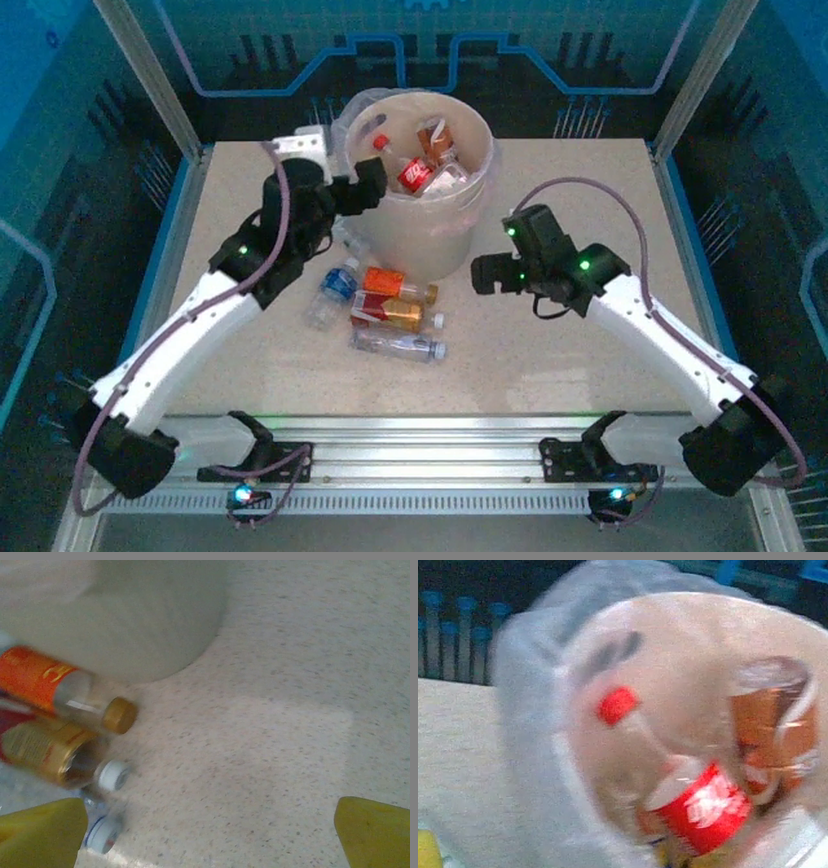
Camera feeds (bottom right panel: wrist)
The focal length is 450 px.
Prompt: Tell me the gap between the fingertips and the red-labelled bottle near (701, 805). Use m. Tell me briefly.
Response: That's about 0.215 m.

